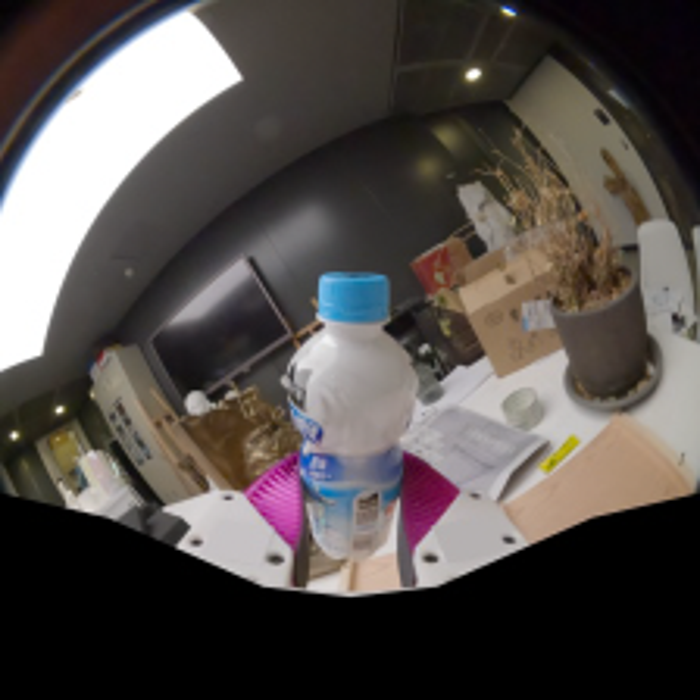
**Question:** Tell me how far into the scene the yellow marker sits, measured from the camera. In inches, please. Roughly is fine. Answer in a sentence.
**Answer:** From where the picture was taken, the yellow marker is about 13 inches away.

